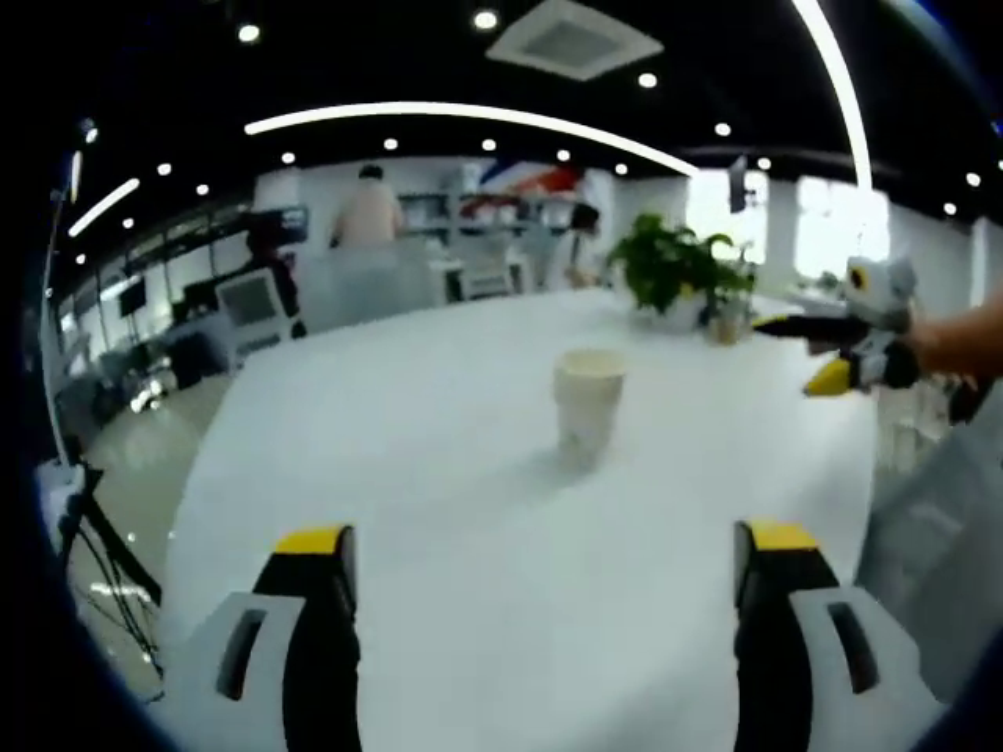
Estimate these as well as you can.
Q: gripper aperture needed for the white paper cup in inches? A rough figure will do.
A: 2 inches
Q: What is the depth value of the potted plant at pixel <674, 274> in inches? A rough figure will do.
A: 28 inches
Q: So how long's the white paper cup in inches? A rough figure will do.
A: 5 inches
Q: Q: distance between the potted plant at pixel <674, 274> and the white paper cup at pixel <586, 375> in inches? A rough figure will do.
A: 22 inches
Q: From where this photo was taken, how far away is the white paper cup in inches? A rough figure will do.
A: 12 inches
